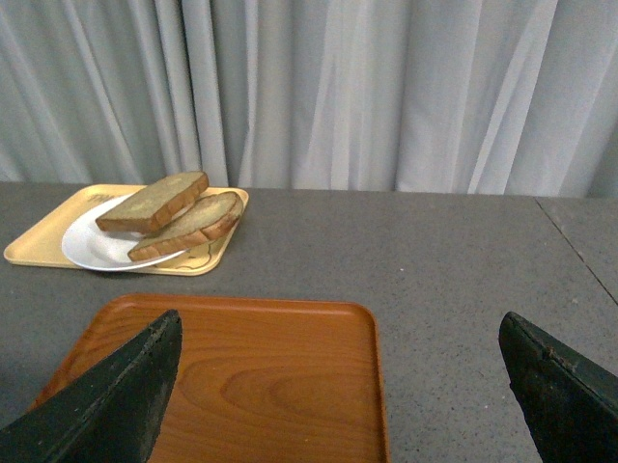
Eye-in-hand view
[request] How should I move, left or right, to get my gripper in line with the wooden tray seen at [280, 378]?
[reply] left
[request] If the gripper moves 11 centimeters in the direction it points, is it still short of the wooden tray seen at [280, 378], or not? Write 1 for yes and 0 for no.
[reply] 1
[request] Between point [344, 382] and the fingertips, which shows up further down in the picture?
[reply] point [344, 382]
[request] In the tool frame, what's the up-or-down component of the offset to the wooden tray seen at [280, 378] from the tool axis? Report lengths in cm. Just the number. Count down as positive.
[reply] 22.7
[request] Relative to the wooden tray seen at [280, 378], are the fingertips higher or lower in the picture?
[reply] higher
